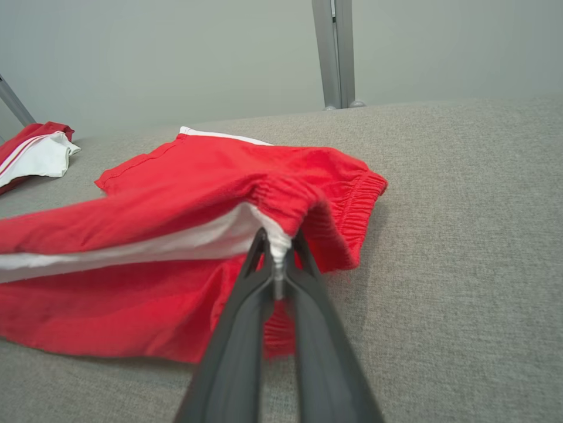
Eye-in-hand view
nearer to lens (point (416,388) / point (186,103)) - point (416,388)
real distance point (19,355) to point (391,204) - 29.1 centimetres
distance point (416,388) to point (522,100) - 32.0 centimetres
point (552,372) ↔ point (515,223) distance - 9.2 centimetres
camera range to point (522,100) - 30.3 centimetres
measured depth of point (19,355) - 19.0 centimetres
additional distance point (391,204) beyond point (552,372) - 8.7 centimetres
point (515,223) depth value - 18.9 centimetres
